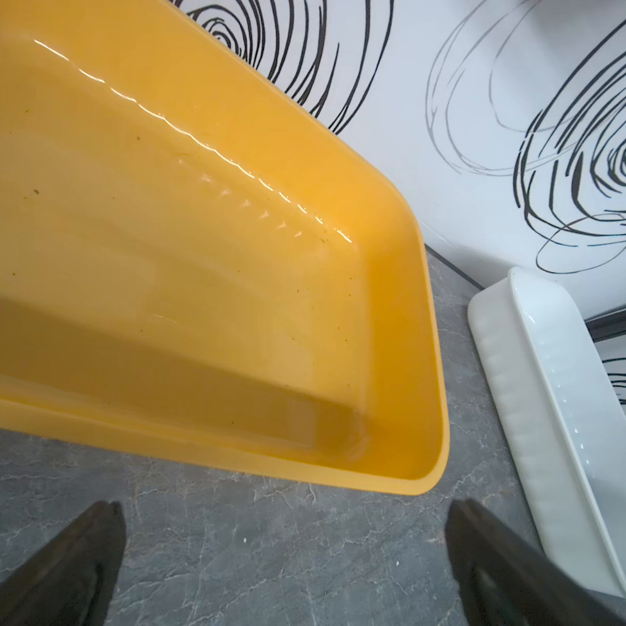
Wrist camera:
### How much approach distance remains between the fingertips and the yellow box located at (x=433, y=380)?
0.140 m

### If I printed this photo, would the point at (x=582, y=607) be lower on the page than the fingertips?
yes

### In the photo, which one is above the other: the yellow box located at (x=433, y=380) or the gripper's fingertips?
the yellow box located at (x=433, y=380)

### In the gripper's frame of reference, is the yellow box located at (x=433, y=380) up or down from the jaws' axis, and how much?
down 0.062 m

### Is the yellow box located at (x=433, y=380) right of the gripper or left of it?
right

